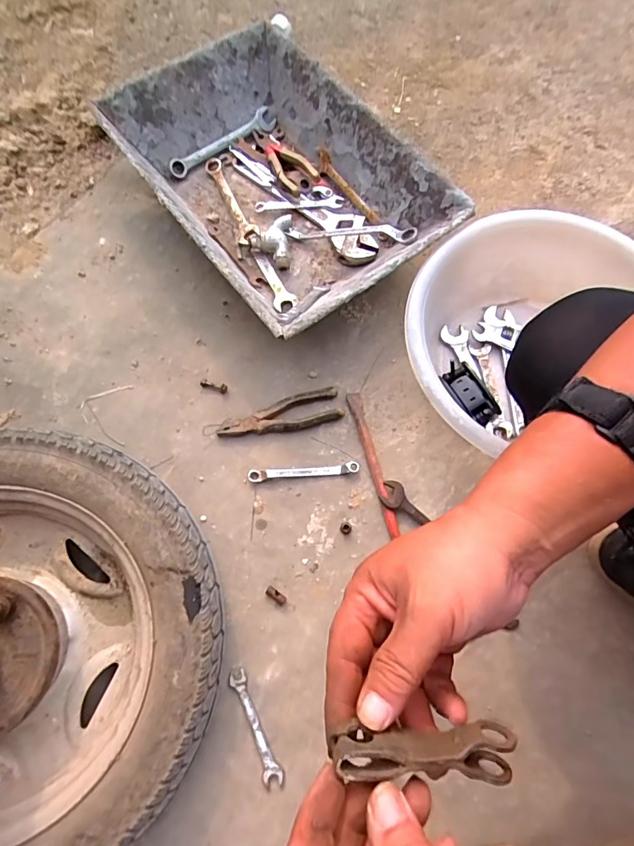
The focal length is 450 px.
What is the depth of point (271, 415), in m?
0.588
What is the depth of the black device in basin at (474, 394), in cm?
60.2
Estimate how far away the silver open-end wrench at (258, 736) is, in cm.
49.0
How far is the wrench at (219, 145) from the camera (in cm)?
72.5
